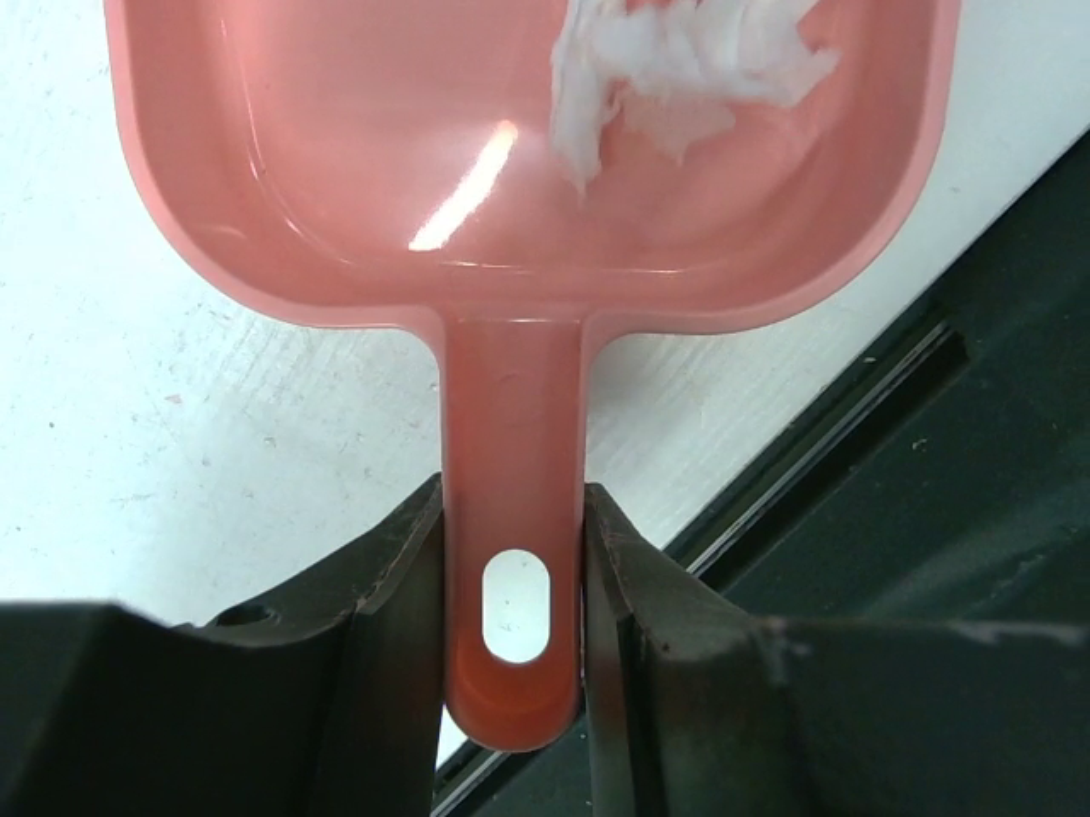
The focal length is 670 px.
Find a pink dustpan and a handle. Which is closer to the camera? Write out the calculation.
Pink dustpan: pixel (343, 157), depth ≈ 14.4 cm
Handle: pixel (513, 373), depth ≈ 11.7 cm
Depths: 11.7 < 14.4
Closer: handle
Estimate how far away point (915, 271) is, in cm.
15.5
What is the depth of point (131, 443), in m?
0.18
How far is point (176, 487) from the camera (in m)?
0.19
